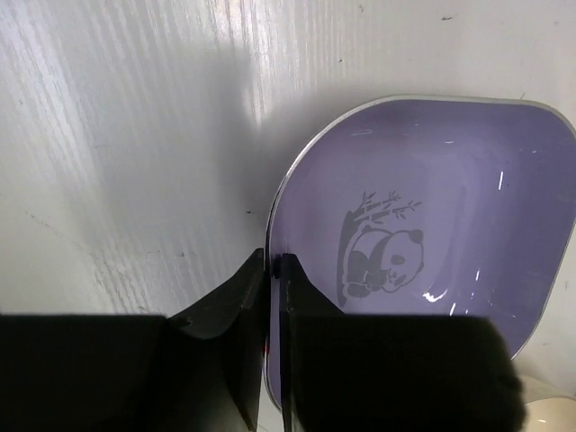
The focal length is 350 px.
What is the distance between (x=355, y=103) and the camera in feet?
0.481

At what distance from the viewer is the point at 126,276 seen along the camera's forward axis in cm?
15.3

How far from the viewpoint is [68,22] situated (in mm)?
117

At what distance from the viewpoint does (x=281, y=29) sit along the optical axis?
0.131m

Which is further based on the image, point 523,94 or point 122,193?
point 523,94

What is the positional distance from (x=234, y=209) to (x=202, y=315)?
7.8 centimetres

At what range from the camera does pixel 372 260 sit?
6.83 inches

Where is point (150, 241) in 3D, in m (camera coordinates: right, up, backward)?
(-0.058, -0.010, -0.150)

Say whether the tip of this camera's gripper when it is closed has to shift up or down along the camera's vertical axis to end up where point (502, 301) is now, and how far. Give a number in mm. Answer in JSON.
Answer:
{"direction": "down", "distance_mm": 29}

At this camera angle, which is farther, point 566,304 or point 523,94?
point 566,304

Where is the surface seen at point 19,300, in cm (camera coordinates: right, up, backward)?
(-11.3, -3.4, -14.7)

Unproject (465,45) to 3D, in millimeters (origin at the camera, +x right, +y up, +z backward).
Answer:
(75, 73, -147)

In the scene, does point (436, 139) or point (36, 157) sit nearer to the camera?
point (36, 157)

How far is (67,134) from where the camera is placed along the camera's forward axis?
0.423 feet

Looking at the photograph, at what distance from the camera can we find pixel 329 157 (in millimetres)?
150

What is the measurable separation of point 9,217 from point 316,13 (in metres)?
0.141

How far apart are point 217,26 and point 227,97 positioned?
2.5 centimetres

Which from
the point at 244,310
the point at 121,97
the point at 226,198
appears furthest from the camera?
the point at 226,198

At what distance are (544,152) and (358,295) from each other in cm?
11.0

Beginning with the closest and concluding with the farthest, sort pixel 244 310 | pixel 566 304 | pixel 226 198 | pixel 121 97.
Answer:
pixel 244 310
pixel 121 97
pixel 226 198
pixel 566 304

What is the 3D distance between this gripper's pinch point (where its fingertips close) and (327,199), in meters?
0.035

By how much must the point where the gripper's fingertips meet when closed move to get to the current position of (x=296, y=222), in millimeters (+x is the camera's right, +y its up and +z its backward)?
(10, 15, -8)

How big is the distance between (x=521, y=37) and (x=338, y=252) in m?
0.123

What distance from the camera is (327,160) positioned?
5.90 inches

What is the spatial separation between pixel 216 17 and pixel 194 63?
0.058ft

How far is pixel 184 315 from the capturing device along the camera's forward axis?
0.263ft

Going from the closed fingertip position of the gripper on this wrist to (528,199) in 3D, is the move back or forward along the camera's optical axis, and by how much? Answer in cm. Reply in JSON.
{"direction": "forward", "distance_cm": 2.3}
